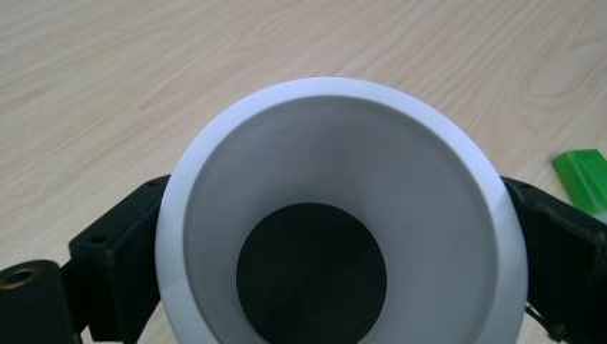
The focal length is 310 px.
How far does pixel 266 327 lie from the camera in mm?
118

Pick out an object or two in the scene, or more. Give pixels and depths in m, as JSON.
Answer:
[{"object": "cup", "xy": [337, 215], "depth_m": 0.141}]

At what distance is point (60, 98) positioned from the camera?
0.20 meters

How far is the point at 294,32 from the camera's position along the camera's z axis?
0.779ft

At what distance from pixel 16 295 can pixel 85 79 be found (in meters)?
0.20

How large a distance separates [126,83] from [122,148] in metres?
0.05

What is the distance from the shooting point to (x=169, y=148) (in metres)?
0.19

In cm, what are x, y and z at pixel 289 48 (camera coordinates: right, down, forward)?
(-1.0, -9.2, 23.0)

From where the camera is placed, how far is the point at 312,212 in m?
0.14

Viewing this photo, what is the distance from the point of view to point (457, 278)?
8.5 centimetres

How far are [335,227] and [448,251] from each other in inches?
2.21

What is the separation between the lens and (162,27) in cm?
23.3

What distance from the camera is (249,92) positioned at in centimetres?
21.0

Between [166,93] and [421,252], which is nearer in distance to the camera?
[421,252]

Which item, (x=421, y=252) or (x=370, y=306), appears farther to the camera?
(x=370, y=306)

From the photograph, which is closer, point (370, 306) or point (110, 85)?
point (370, 306)

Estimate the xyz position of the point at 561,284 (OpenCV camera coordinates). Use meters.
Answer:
(0.056, 0.024, 0.067)

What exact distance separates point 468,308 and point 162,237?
7.6 cm
